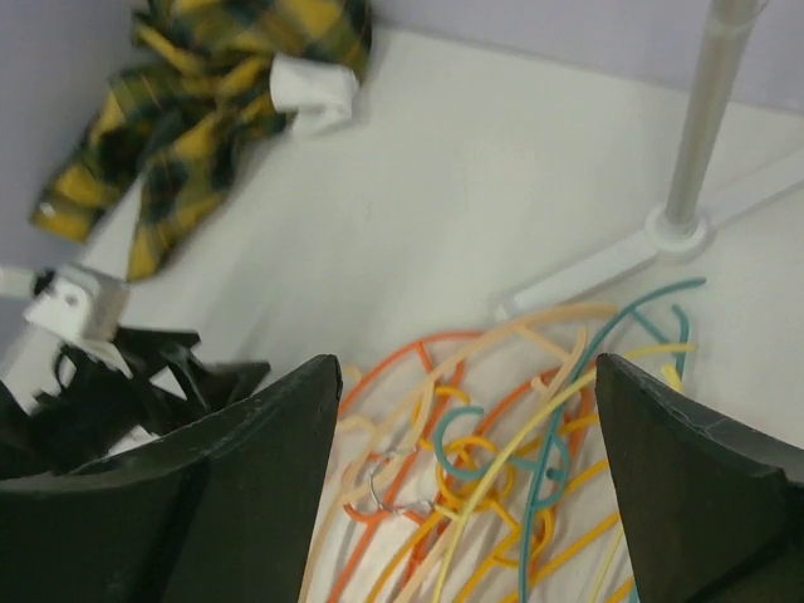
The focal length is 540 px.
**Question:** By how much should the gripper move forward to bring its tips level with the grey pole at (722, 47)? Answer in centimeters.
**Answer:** 21.8 centimeters.

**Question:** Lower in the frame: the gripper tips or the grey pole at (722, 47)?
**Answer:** The gripper tips.

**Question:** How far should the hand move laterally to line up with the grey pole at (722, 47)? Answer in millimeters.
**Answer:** 141 millimeters right.

